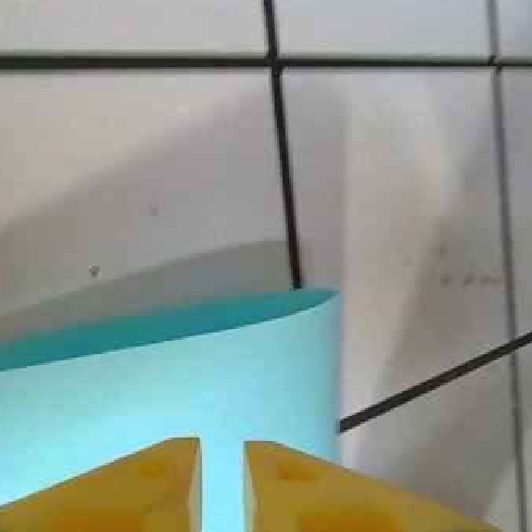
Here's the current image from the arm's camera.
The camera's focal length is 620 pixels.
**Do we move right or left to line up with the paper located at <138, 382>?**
left

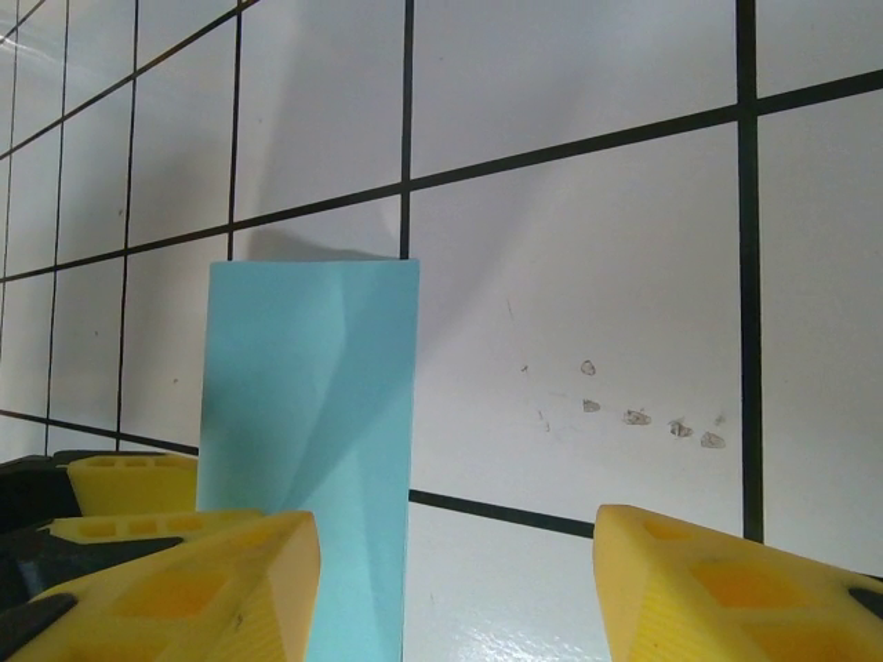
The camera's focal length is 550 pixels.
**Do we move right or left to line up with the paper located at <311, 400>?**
left

